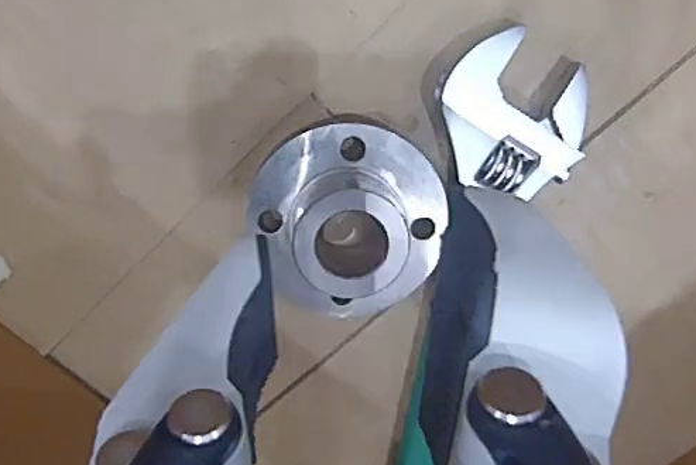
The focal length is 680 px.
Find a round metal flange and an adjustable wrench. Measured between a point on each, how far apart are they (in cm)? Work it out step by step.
Round metal flange: at (345, 219), depth ~ 17.8 cm
Adjustable wrench: at (510, 120), depth ~ 17.8 cm
Difference across the image ~ 5.1 cm
Depth difference = 17.8 - 17.8 = 0.0 cm
Straight-line distance = sqrt(difference across the image**2 + depth difference**2) = sqrt(5.1**2 + 0.0**2) = 5.1 cm
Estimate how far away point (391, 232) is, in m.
0.175
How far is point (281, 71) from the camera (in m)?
0.176
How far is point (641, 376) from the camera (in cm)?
21.9
